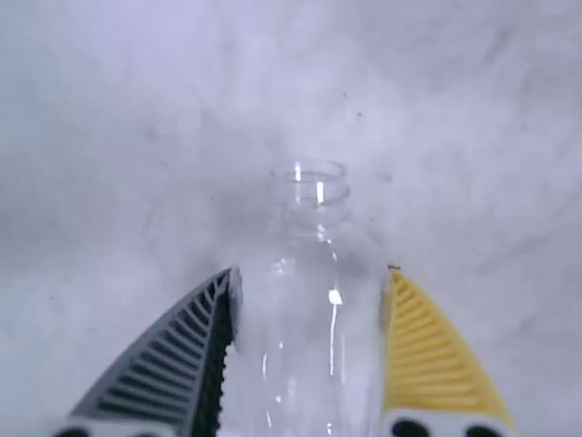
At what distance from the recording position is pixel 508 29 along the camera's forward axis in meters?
0.111

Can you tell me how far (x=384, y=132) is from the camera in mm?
120

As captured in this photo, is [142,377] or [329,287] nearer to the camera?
[142,377]

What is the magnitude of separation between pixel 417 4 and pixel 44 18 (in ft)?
0.322

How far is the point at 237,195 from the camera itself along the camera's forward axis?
0.129 m

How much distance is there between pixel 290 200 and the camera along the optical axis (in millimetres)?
129

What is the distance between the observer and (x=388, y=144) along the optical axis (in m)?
0.121

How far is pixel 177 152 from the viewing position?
0.125m

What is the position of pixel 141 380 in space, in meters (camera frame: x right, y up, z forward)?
(-0.029, -0.031, 0.083)

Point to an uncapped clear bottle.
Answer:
[309,225]

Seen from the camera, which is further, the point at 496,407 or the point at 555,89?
the point at 555,89

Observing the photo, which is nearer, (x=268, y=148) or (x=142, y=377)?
(x=142, y=377)

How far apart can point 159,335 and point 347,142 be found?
7.0cm

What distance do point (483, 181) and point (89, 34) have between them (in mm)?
116

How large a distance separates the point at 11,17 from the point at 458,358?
139 mm

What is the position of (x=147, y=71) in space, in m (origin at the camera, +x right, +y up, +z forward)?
(-0.039, 0.040, 0.118)

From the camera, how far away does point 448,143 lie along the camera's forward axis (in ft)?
0.396

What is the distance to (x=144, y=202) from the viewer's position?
131 mm
